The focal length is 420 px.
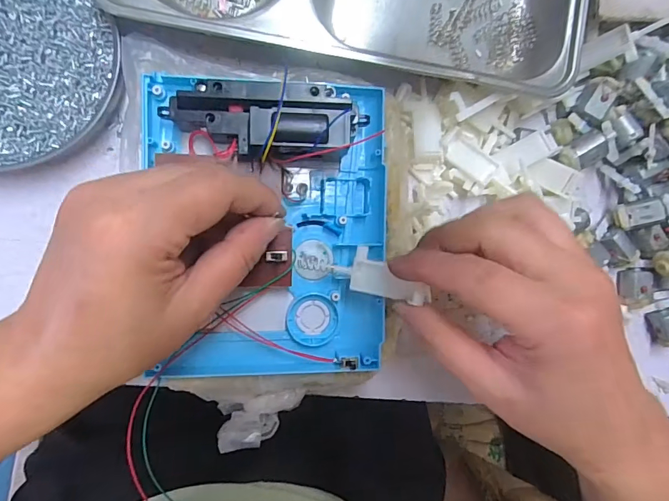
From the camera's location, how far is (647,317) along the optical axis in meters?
0.315

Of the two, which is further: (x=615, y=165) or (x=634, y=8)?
(x=615, y=165)

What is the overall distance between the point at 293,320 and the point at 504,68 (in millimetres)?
221

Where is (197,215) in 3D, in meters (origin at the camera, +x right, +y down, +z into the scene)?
(-0.053, -0.014, 0.163)

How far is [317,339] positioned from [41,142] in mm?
198

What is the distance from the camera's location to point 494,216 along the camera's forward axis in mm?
196

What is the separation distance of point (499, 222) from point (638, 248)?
0.591 ft

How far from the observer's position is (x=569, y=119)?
10.89 inches

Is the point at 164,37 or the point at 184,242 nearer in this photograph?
the point at 184,242

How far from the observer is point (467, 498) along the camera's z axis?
0.647m

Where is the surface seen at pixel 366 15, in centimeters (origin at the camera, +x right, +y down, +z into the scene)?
(2.1, -15.3, 27.2)

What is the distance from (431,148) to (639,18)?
148 millimetres

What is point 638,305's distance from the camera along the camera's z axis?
30.1 centimetres

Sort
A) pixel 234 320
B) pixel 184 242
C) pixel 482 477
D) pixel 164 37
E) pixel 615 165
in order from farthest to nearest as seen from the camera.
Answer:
pixel 482 477 > pixel 615 165 > pixel 164 37 > pixel 234 320 > pixel 184 242

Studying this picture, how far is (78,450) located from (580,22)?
45.5cm

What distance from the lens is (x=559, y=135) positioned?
0.928 feet

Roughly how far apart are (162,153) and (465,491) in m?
0.672

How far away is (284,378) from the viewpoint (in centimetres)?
24.4

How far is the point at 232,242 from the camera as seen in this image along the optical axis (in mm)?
189

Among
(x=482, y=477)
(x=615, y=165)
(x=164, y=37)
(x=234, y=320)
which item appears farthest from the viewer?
(x=482, y=477)

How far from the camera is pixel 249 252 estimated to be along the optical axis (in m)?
0.193

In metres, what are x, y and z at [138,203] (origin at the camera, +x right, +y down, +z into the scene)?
(-0.072, -0.017, 0.154)

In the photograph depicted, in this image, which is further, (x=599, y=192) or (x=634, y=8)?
(x=599, y=192)
